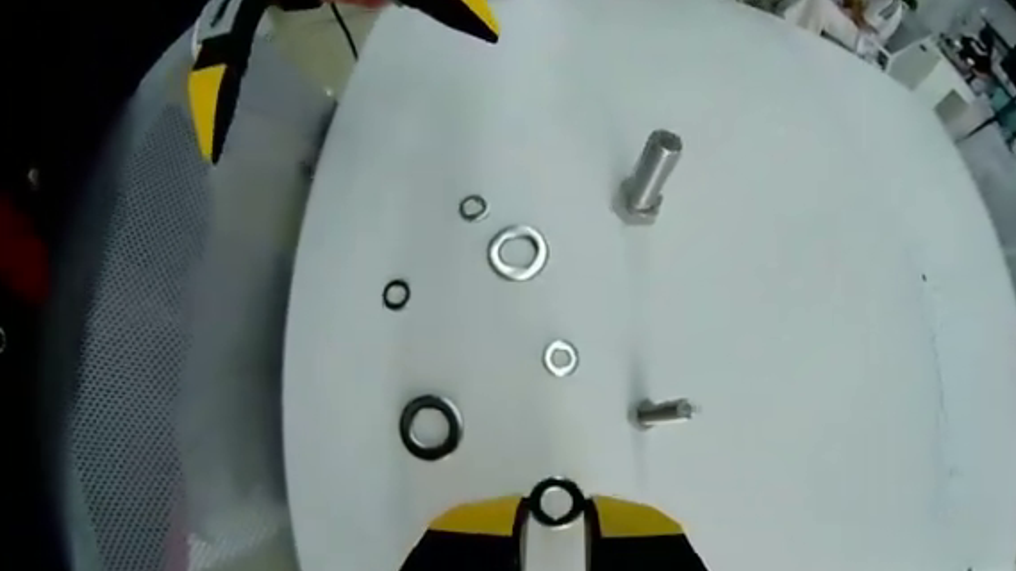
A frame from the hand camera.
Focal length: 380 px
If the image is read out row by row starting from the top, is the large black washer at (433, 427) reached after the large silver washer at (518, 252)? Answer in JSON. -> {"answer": "yes"}
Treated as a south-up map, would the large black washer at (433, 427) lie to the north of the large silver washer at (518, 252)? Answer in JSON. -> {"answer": "yes"}
